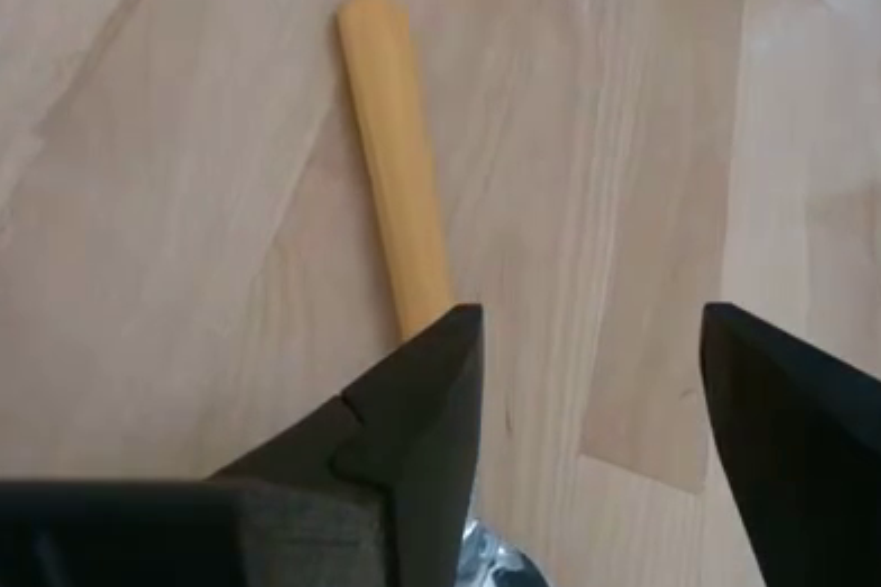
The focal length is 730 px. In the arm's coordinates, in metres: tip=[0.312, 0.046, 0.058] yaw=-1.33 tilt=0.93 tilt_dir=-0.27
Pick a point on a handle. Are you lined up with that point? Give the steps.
Handle: at (378, 52)
Going straight down, the gripper lands at: (395, 393)
Offset right in the picture ~ -0.015 m
Offset up in the picture ~ 0.080 m
Picture right, in the arm's axes = (cos(yaw), sin(yaw)) = (cos(-1.33), sin(-1.33)) = (0.238, -0.971)
Picture up, in the arm's axes = (-sin(yaw), cos(yaw)) = (0.971, 0.238)
Move = offset right * picture right + offset up * picture up = -0.015 * (0.238, -0.971) + 0.080 * (0.971, 0.238) = (0.074, 0.034) m
Goal = tip + move = (0.312, 0.046) + (0.074, 0.034) = (0.386, 0.080) m
Length of the move = sqrt(0.074**2 + 0.034**2) = 0.081 m
Lined up (within 0.02 m)? 0.081 >= 0.02, so no
